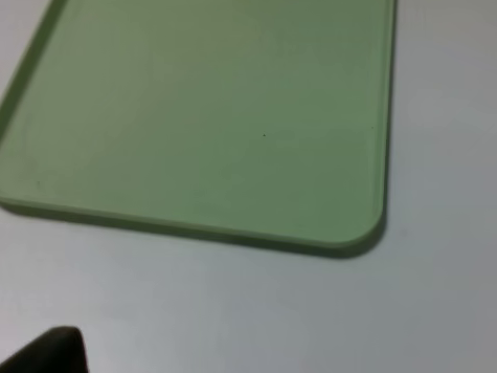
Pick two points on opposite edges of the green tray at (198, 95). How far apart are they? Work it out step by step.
Real size ≈ 26.5 cm
Edges: (9, 85), (388, 104)
Size in pixels = √((388 - 9)² + (104 - 85)²) = 379 px
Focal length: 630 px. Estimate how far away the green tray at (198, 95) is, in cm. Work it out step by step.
Distance = focal length × real size / size in pixels = 630 × 26.5 / 379 = 44.1 cm
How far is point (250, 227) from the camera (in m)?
0.398
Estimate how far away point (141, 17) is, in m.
0.491
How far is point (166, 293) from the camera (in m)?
0.372
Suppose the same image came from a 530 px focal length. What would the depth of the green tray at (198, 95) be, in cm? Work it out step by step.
Distance = focal length × real size / size in pixels = 530 × 26.5 / 379 = 37.1 cm
